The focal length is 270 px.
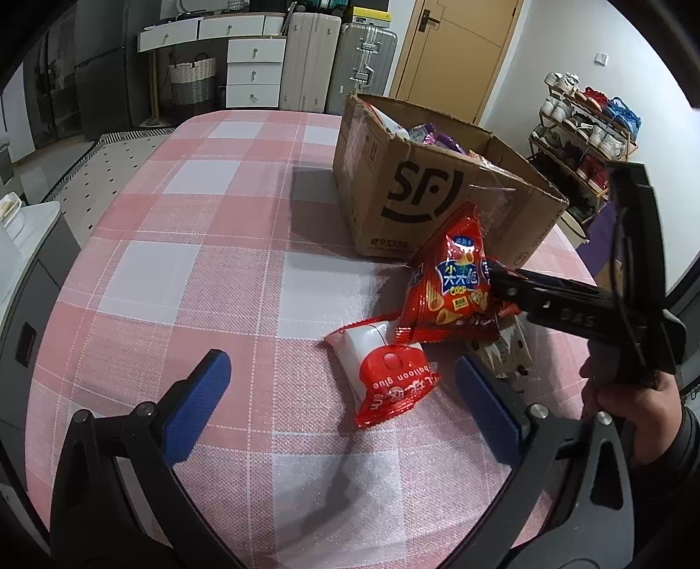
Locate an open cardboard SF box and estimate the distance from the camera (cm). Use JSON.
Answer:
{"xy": [406, 192], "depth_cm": 17.6}

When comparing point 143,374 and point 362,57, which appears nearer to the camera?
point 143,374

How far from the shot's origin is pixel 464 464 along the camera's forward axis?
13.0 centimetres

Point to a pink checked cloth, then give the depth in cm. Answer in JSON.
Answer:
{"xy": [210, 262], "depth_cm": 19.6}

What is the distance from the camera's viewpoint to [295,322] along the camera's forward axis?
7.05 inches

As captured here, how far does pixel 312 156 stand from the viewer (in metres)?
0.336

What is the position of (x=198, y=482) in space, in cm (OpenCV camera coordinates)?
(-7.9, 11.4, 9.9)

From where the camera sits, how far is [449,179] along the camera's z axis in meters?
0.168

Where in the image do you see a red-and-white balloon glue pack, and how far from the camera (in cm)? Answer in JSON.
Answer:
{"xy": [385, 381], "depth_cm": 13.6}

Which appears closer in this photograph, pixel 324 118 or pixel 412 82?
pixel 324 118

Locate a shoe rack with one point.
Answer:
(586, 131)

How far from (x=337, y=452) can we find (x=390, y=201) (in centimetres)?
16.6

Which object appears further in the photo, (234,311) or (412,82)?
(412,82)

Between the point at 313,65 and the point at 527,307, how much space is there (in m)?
1.745

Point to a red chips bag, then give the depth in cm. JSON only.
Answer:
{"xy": [446, 288], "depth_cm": 15.7}

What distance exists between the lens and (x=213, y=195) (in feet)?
0.818

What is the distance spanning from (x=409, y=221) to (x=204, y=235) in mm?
172

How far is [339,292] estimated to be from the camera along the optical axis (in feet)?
0.665

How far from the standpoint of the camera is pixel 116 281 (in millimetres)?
163

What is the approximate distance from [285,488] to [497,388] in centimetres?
11.9

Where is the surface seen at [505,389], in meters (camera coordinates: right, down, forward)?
(0.055, 0.038, 0.072)

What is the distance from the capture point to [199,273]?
188 mm
